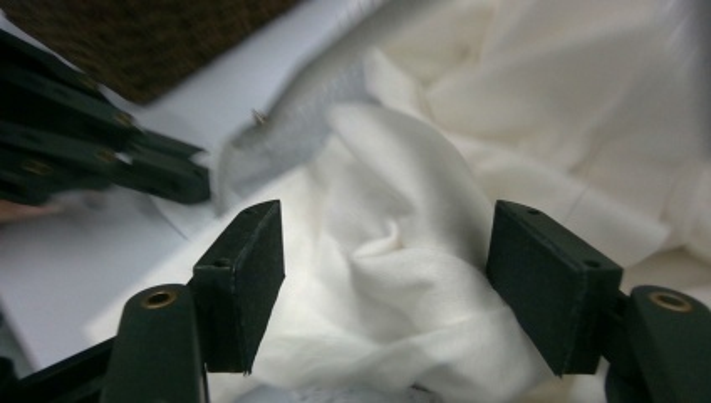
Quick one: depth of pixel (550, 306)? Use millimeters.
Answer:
It's roughly 76 millimeters from the lens.
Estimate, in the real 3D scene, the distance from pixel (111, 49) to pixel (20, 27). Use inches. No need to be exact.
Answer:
7 inches or so.
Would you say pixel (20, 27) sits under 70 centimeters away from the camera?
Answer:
yes
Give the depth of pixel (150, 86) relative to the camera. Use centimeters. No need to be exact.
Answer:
Roughly 23 centimeters from the viewpoint.
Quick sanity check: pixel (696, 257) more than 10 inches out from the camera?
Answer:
no
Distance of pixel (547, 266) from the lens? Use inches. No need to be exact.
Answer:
About 3 inches.
